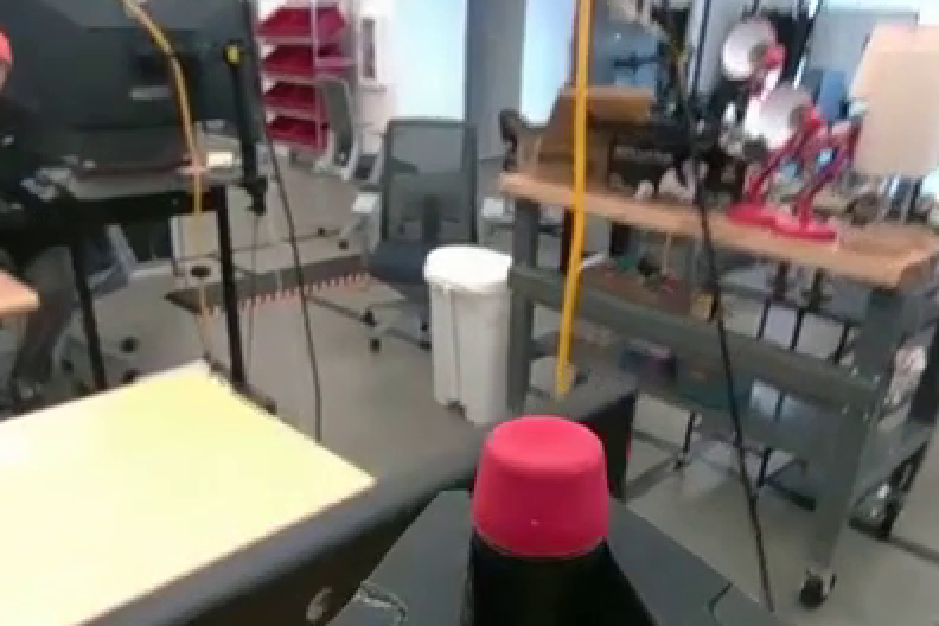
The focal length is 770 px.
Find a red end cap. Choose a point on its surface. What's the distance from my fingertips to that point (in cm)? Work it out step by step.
Where the fingertips would meet: at (532, 536), depth ≈ 11.0 cm
Red end cap: at (541, 475), depth ≈ 8.3 cm
Forward = object depth − fingertip depth = 8.3 − 11.0 = -2.7 cm
Right of the fingertips ≈ -0.1 cm
Down from the fingertips ≈ -1.1 cm
Distance = √(forward² + right² + down²) = √((-2.7)² + (-0.1)² + (-1.1)²) = 2.9 cm
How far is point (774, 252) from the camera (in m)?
1.815
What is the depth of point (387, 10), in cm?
511.6
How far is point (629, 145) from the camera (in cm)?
215.8
